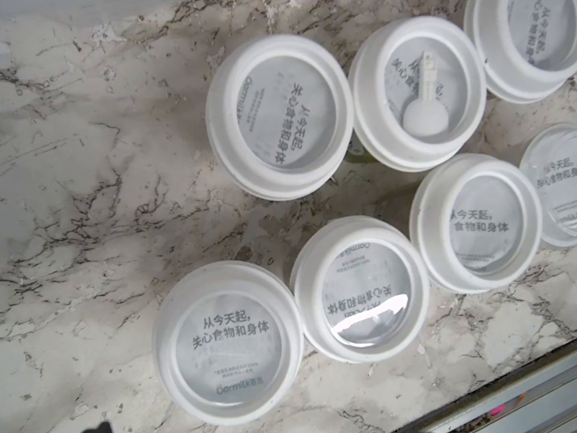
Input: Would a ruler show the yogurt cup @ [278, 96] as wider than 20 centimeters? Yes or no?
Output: no
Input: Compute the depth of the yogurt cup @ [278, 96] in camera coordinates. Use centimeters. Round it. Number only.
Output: 17
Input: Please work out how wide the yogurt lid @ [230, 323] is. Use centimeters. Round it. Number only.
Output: 7
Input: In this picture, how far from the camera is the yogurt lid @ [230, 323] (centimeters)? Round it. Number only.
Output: 17
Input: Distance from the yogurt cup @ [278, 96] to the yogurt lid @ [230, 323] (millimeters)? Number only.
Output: 98
